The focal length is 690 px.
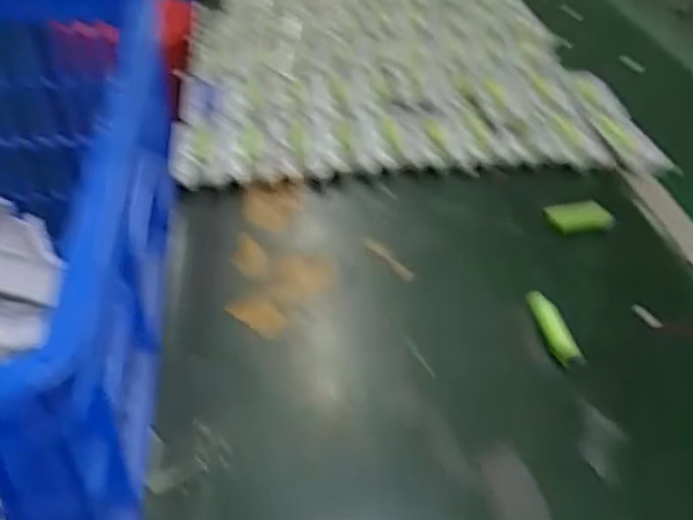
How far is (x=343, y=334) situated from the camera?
482 mm

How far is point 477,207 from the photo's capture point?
23.30 inches

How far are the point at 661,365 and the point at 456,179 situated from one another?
238mm

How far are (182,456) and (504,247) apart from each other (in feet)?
0.966

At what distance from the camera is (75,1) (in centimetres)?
61.1

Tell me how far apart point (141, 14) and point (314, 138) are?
0.194 meters

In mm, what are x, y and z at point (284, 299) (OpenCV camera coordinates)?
(-45, 29, 508)

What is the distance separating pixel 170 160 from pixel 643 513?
465 mm

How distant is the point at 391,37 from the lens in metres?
0.833

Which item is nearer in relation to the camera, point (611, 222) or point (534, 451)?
point (534, 451)

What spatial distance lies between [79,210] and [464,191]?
15.95 inches

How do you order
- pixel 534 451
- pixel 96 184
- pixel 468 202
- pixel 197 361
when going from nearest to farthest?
pixel 534 451, pixel 197 361, pixel 468 202, pixel 96 184

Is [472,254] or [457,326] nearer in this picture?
[457,326]

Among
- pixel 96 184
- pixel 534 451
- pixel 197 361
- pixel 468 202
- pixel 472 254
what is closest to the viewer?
pixel 534 451

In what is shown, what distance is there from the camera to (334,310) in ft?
1.649

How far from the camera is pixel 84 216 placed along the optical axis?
735 mm

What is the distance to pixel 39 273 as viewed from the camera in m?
0.650

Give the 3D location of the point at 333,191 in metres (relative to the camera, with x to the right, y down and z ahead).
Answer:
(-0.012, -0.062, 0.632)

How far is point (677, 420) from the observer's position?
0.437 meters

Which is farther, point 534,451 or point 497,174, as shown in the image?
point 497,174

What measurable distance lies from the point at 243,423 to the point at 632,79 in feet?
1.913

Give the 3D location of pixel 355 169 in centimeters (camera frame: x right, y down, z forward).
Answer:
(0.8, -8.3, 63.2)

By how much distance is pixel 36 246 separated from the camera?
68.0cm
